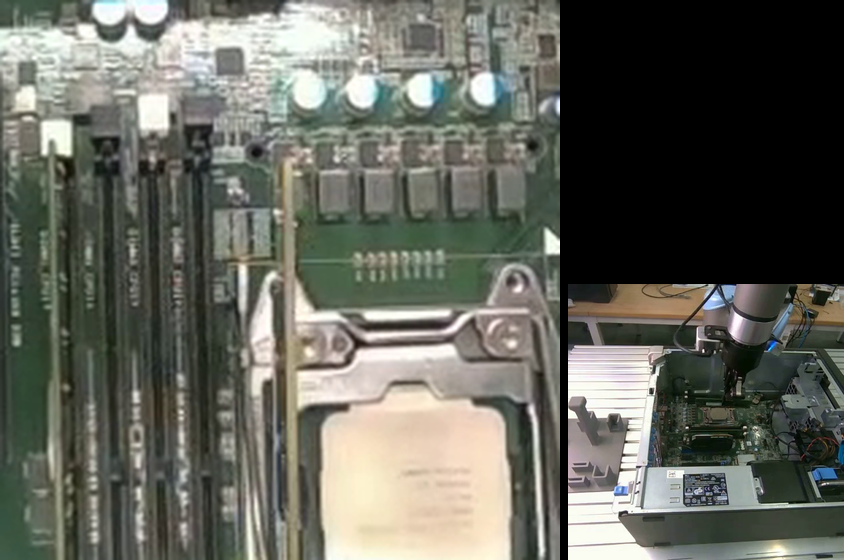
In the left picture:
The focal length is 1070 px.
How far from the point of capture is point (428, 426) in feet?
0.81

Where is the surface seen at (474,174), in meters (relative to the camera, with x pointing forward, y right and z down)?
(0.249, 0.045, -0.025)

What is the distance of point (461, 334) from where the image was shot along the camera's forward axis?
0.828 feet

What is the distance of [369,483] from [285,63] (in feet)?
0.32

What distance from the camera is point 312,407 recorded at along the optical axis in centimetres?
24.5

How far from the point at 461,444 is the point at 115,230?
93 millimetres

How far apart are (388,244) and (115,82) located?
7.4 cm

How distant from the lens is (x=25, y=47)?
0.799 feet

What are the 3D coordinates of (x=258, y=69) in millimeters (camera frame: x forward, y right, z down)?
(250, -5, -50)

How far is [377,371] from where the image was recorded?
9.72 inches

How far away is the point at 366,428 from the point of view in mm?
245

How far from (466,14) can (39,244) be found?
0.12 meters

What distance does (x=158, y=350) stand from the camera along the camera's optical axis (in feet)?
0.80

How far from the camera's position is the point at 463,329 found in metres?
0.25

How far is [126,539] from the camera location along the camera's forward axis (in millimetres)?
244

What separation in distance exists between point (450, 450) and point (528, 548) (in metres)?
0.03

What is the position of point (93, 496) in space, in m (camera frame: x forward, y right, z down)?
(0.243, -0.042, 0.049)

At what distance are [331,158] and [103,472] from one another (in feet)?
0.29
